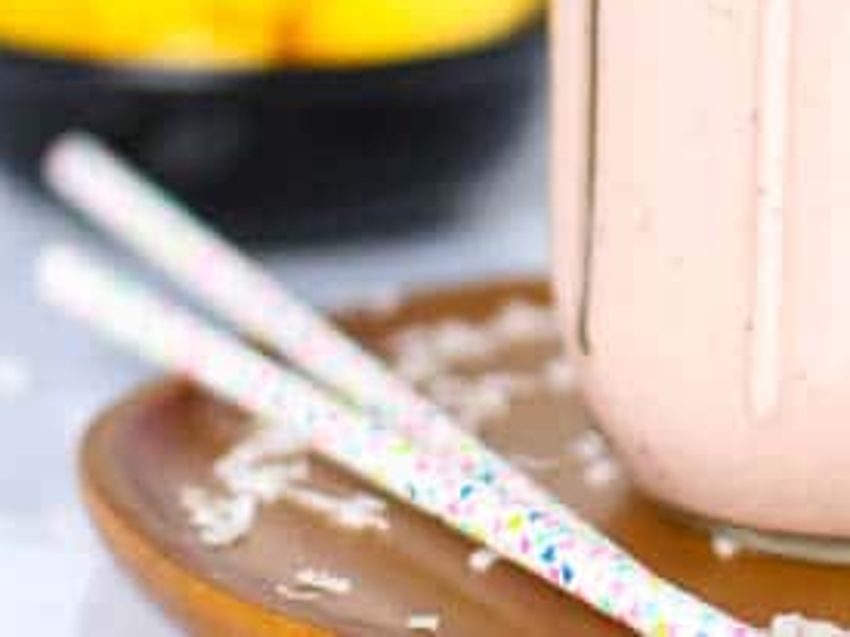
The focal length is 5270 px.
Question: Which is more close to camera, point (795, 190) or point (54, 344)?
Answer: Point (795, 190) is closest.

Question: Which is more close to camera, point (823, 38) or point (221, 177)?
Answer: Point (823, 38) is closest.

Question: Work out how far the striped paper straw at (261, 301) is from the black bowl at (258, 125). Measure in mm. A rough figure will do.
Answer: Around 72 millimeters.

